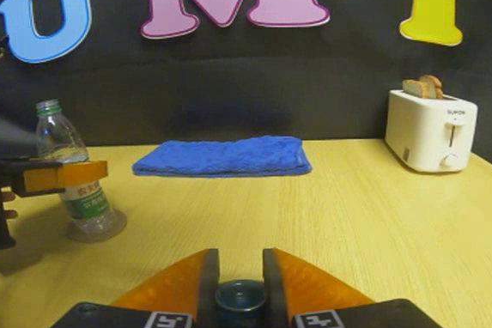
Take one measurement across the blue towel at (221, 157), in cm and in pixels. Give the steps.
Real size ≈ 35.2 cm
Opposite edges: (139, 160), (304, 154)
Size in the image = √((304 - 139)² + (160 - 154)²) = 165 px
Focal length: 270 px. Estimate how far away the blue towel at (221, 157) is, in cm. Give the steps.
Depth = focal length × real size / size in the image = 270 × 35.2 / 165 = 57.6 cm
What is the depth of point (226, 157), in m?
0.564
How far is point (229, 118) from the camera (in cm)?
64.3
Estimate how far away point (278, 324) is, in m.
0.072
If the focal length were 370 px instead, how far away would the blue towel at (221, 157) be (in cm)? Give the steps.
Depth = focal length × real size / size in the image = 370 × 35.2 / 165 = 78.9 cm
